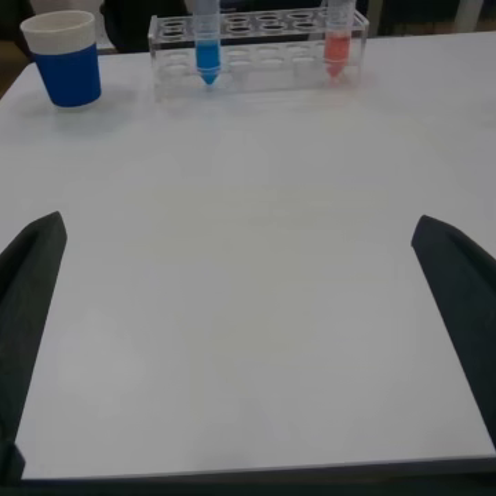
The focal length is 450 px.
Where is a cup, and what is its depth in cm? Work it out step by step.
Position in the image: (61, 32)
Opposite edges: (36, 62), (97, 56)
Span in the image = √((97 − 36)² + (62 − 56)²) = 61 px
Real span ≈ 6.3 cm
Distance = focal length × real span / span in the image = 450 × 6.3 / 61 = 46.5 cm
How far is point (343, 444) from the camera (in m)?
0.219
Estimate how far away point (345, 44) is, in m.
0.490
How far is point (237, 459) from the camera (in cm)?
21.6
